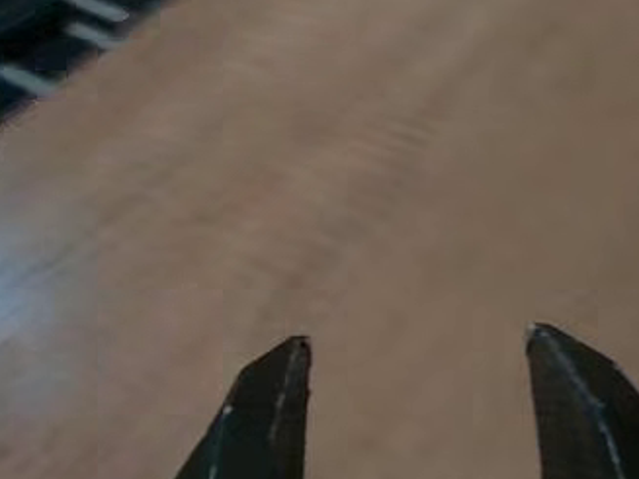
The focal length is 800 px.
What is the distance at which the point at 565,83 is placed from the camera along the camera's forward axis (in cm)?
30.0

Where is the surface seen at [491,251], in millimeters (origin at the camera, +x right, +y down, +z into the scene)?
(55, 4, 250)

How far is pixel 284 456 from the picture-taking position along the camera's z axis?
3.15 inches

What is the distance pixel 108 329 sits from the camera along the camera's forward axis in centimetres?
26.8

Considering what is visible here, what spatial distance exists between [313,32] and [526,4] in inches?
3.85

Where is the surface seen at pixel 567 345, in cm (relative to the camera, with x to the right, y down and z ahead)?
(3.1, 1.3, 9.7)

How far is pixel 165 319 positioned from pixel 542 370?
18.4 centimetres

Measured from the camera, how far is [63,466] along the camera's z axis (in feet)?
0.763

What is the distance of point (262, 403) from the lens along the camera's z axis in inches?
3.35

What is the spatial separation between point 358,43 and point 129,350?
17.7cm

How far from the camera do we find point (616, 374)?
0.092 meters

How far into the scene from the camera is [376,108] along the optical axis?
0.319 m

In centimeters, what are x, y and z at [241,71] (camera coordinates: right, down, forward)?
(-3.5, -7.6, 36.8)

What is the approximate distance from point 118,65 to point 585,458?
0.368 metres

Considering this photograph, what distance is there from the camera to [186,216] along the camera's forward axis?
0.300 meters

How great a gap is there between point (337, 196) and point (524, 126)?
0.073 m

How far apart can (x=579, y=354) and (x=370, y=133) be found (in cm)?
22.0

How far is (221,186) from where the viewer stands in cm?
30.7
